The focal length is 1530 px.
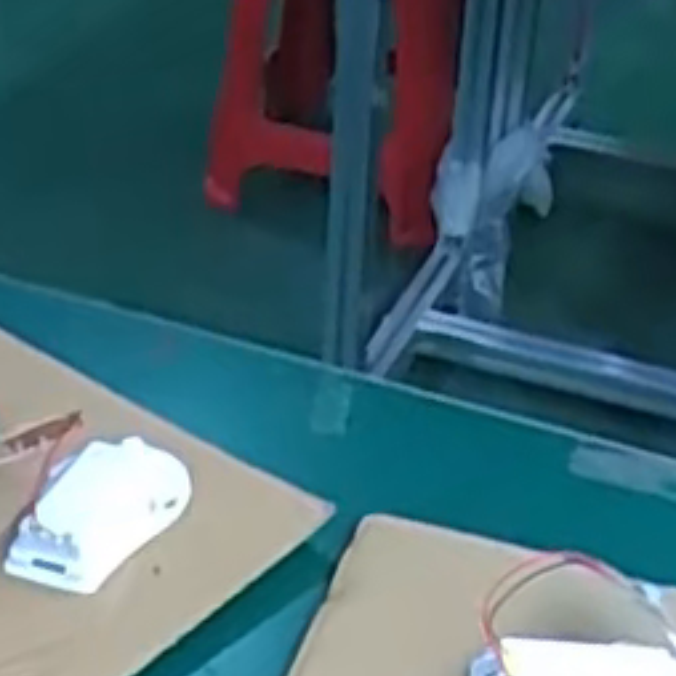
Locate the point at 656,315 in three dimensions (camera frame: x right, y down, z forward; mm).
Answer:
(439, -31, 2131)

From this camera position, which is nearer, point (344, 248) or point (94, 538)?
point (94, 538)

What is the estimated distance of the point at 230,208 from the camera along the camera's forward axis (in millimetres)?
2186

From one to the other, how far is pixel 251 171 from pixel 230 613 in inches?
65.89

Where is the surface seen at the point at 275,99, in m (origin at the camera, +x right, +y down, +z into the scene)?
(-0.086, -0.327, 2.108)

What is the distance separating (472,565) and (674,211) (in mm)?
1644

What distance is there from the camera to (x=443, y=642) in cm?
51.1

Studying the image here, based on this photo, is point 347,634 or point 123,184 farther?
point 123,184

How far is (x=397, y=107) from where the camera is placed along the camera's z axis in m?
1.93

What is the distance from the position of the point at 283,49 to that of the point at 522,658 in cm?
164.0

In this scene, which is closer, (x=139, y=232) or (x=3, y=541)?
(x=3, y=541)

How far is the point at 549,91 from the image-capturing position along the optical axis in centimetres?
217.2

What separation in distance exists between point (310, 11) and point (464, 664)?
62.97 inches

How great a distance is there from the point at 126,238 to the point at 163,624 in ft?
5.58

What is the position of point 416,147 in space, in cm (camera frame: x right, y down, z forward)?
(9.8, -23.9, 193.4)

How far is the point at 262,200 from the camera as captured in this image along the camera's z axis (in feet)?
7.04

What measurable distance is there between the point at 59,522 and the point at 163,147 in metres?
1.66

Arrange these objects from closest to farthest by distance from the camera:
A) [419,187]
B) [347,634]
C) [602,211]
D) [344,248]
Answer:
[347,634], [344,248], [419,187], [602,211]

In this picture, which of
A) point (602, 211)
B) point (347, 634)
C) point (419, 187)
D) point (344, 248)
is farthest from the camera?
point (602, 211)

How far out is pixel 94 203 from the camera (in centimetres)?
215.7

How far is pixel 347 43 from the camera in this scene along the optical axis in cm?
157.9

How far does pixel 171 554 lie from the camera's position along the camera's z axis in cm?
54.0

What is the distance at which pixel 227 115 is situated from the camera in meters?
2.11
